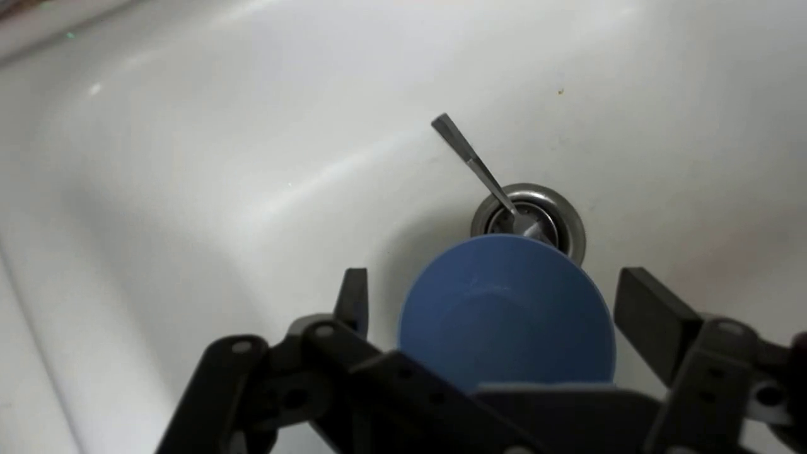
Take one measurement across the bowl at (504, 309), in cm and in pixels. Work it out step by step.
Physical size ≈ 16.2 cm
Opposite edges: (400, 317), (606, 305)
Size in the image = √((606 − 400)² + (317 − 305)²) = 206 px
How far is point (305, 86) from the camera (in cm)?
36.5
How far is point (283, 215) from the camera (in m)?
0.44
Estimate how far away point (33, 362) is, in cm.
23.4
